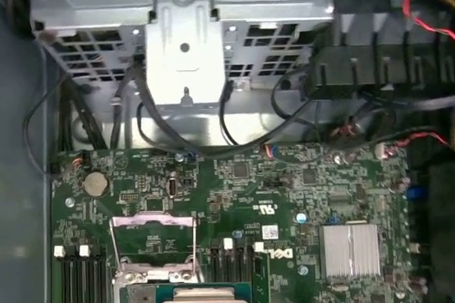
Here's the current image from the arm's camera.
Question: Imagine sliding the silvery heat sink at column 349, row 250 to where the cpu cover at column 153, row 236 is: how far left/right, up/down and forward/back does it go, by the camera's axes? [millimetres] Count right and up and forward as positive.
Answer: -159, +10, +13

Question: Would the silvery heat sink at column 349, row 250 turn out too wide for fingers spreading to 30 millimeters? Write 1 for yes and 0 for no.
Answer: 1

